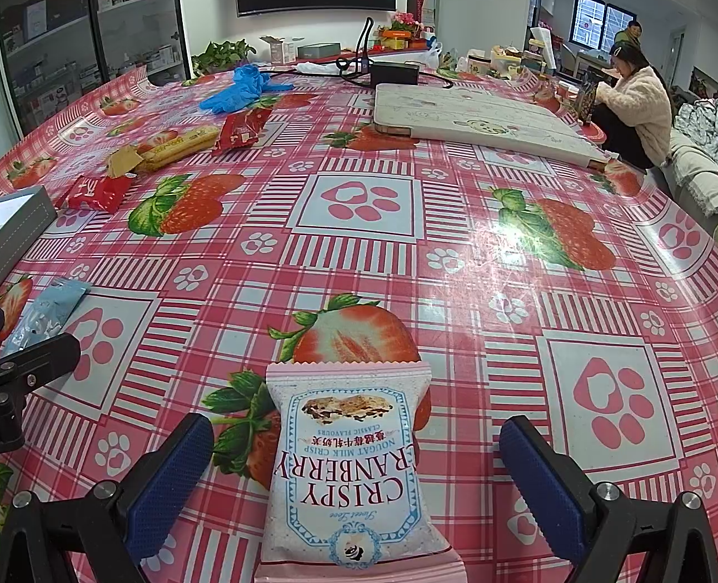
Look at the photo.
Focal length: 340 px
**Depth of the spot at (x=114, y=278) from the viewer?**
16.3 cm.

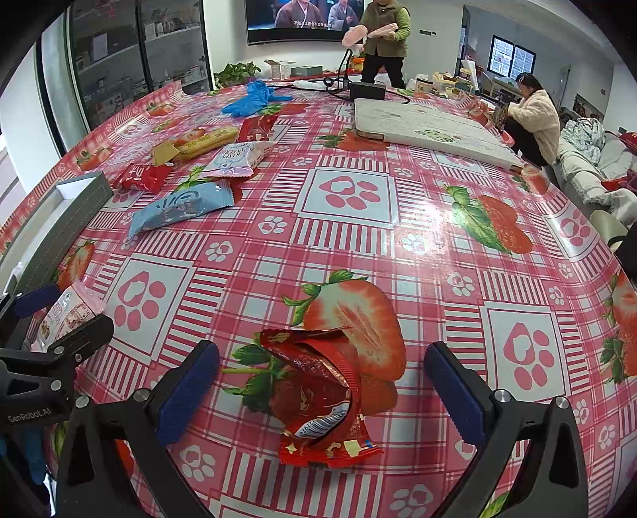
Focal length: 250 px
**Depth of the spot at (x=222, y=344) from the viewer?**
11.5 cm.

